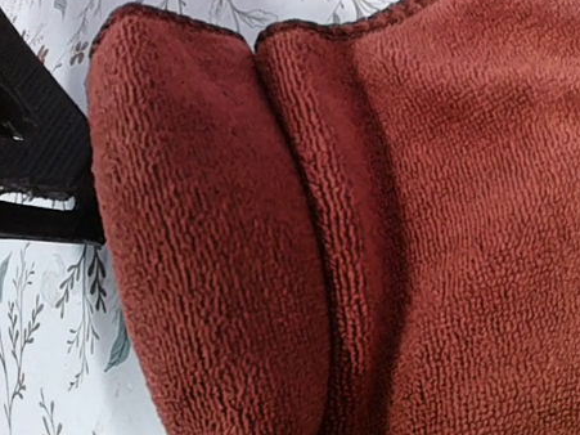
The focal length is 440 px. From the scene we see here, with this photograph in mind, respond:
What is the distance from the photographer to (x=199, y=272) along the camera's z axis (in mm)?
75

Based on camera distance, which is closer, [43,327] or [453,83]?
[453,83]

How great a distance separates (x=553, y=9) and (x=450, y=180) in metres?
0.05

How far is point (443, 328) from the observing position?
90mm

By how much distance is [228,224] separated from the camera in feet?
0.26

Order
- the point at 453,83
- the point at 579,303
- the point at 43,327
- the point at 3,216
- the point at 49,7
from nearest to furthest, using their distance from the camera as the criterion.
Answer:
the point at 579,303 < the point at 453,83 < the point at 3,216 < the point at 43,327 < the point at 49,7

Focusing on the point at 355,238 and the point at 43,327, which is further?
the point at 43,327

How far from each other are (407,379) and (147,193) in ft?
0.22

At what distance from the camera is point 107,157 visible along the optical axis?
0.08 metres

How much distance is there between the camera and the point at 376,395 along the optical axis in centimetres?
9.0

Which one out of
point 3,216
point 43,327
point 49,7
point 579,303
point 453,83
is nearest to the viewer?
point 579,303

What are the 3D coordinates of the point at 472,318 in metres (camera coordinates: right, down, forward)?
(0.040, 0.021, 0.088)

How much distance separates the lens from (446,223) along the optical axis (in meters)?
0.10

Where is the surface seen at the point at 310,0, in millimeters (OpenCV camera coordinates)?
(8, -69, 128)

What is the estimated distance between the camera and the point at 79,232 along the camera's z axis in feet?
0.42

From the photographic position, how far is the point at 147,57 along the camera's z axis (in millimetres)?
82

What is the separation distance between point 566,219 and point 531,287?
16 millimetres

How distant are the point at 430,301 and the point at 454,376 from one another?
0.057 feet

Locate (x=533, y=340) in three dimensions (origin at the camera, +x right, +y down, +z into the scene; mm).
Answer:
(52, 25, 80)

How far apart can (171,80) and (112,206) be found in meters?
0.03

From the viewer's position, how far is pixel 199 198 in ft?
0.25

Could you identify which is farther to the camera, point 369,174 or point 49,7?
point 49,7

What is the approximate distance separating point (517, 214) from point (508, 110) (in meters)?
0.02
